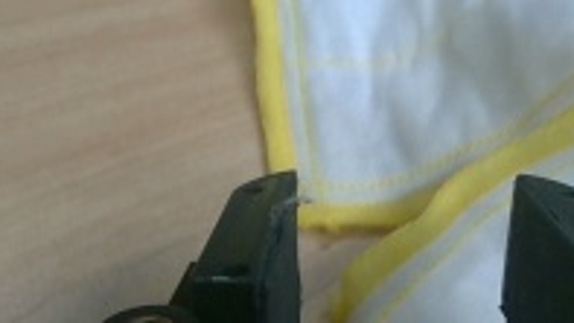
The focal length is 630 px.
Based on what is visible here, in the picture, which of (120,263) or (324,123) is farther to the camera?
(324,123)

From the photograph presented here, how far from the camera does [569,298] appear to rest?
0.247ft

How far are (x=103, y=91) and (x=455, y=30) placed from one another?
0.093 m

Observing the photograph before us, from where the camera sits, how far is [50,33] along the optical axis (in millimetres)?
169

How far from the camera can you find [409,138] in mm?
163

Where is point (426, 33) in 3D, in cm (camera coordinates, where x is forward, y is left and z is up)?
(17.5, -3.9, 3.5)

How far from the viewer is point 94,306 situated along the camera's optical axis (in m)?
0.130

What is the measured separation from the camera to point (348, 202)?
155mm

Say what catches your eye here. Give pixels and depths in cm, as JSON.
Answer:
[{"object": "cloth", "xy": [543, 48], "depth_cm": 15.0}]

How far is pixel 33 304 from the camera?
0.128 metres

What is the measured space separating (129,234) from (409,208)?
6.6cm

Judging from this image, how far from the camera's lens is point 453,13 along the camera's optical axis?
0.173 metres

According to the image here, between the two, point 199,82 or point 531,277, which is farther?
point 199,82

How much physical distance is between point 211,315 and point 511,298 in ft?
0.155

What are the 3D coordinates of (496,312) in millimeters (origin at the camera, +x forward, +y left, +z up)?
(123, -43, -31)

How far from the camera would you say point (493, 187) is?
133mm

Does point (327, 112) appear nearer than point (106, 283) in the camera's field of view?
No

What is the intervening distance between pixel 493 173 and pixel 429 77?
43 mm
